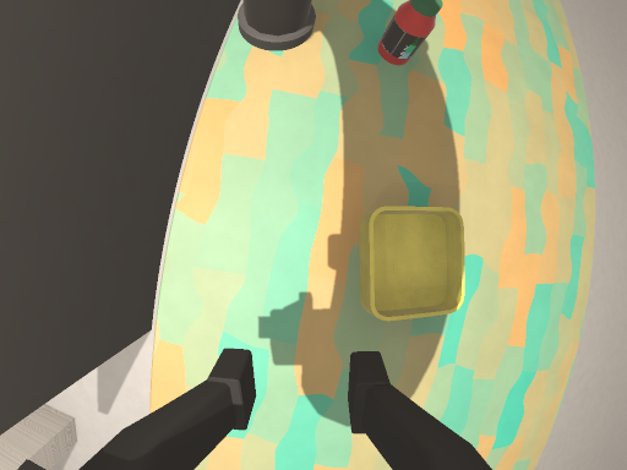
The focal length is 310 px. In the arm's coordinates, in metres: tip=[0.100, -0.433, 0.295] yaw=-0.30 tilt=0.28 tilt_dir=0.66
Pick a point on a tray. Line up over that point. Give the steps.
Tray: at (412, 262)
Spot straight below the gripper: (280, 295)
Error right in the picture ≈ 0.135 m
Error up in the picture ≈ 0.031 m
Picture right, in the arm's axes = (cos(yaw), sin(yaw)) = (cos(-0.30), sin(-0.30)) = (0.955, -0.296)
Picture up, in the arm's axes = (-sin(yaw), cos(yaw)) = (0.296, 0.955)
Move = error right * picture right + error up * picture up = 0.135 * (0.955, -0.296) + 0.031 * (0.296, 0.955) = (0.138, -0.010) m
Target = tip + move = (0.100, -0.433) + (0.138, -0.010) = (0.238, -0.443) m
Length of the move = sqrt(0.138^2 + (-0.010)^2) = 0.138 m
Lined up before the move (within 0.02 m)? 0.138 >= 0.02, so no
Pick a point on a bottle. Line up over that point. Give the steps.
Bottle: at (408, 29)
Spot straight below the gripper: (280, 295)
Error right in the picture ≈ 0.121 m
Error up in the picture ≈ 0.267 m
Picture right, in the arm's axes = (cos(yaw), sin(yaw)) = (cos(-0.30), sin(-0.30)) = (0.955, -0.296)
Picture up, in the arm's axes = (-sin(yaw), cos(yaw)) = (0.296, 0.955)
Move = error right * picture right + error up * picture up = 0.121 * (0.955, -0.296) + 0.267 * (0.296, 0.955) = (0.195, 0.219) m
Target = tip + move = (0.100, -0.433) + (0.195, 0.219) = (0.295, -0.214) m
Length of the move = sqrt(0.195^2 + 0.219^2) = 0.293 m
Lined up before the move (within 0.02 m)? 0.293 >= 0.02, so no
